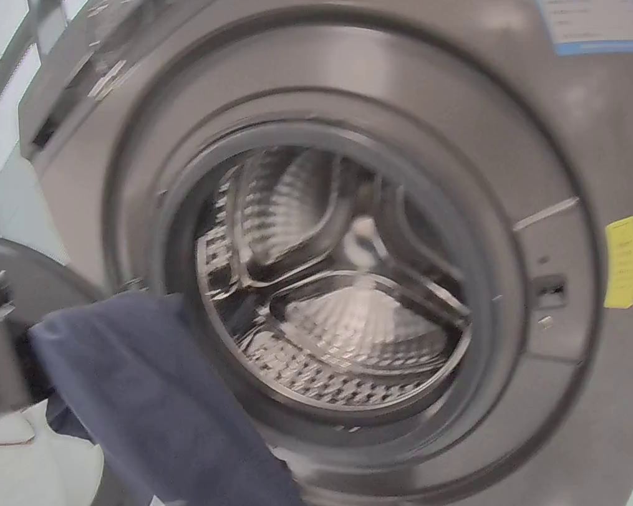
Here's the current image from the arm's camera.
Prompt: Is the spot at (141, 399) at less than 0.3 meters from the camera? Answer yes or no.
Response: yes

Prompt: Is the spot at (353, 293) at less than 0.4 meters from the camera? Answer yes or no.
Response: no

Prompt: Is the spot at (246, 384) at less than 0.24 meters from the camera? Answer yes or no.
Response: no

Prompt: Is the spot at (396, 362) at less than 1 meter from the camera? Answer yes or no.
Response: yes

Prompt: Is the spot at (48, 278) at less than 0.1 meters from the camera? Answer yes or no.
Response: no

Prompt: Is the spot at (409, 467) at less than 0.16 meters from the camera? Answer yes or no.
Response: no

